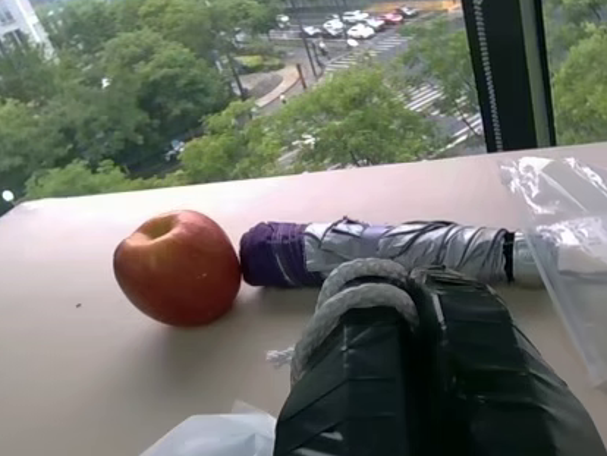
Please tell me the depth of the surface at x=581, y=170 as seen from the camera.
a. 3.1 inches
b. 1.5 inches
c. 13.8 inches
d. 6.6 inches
c

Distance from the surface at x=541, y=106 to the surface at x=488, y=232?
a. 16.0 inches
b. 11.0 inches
a

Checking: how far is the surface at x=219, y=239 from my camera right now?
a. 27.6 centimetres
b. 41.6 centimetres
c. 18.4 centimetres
b

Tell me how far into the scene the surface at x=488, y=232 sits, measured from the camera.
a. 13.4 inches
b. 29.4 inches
a

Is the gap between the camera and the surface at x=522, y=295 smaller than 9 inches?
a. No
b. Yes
a

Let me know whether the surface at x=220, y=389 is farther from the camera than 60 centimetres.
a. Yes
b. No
b

